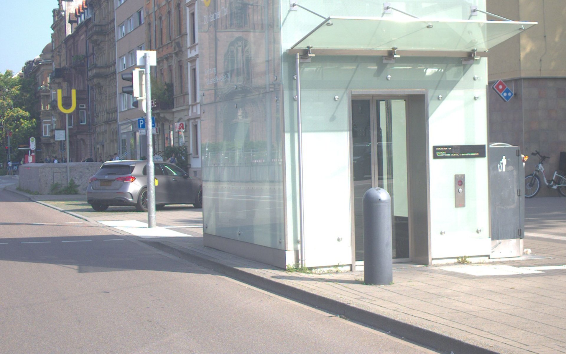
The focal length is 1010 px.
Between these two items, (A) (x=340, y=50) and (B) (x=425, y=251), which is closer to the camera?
(A) (x=340, y=50)

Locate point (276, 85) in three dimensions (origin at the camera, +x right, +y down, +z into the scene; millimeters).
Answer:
(-56, -1053, 12266)

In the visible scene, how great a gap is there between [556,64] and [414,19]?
1653cm

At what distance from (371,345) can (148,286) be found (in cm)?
438

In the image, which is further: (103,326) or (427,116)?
(427,116)

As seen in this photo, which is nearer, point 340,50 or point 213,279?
point 340,50

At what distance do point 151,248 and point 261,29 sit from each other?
5755 mm

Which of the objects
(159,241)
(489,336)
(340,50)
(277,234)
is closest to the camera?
(489,336)

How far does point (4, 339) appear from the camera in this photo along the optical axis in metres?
8.76

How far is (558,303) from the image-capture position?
988 cm

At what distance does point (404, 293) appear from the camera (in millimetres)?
10705

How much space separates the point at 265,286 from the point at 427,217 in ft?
8.16

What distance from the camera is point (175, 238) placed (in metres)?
19.1

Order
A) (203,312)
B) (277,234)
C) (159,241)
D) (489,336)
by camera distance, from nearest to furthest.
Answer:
(489,336), (203,312), (277,234), (159,241)

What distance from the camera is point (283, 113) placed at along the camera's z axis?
12016 mm

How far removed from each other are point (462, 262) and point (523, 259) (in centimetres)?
124

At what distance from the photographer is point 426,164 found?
41.8 ft

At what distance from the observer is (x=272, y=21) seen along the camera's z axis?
475 inches

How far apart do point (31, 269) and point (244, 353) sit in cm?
697

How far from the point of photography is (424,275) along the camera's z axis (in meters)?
12.6

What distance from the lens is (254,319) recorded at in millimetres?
9760

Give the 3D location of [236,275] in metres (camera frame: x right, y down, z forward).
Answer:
(-0.55, 1.25, 12.39)

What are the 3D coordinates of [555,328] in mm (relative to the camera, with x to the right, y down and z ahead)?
(2312, 1297, 8505)
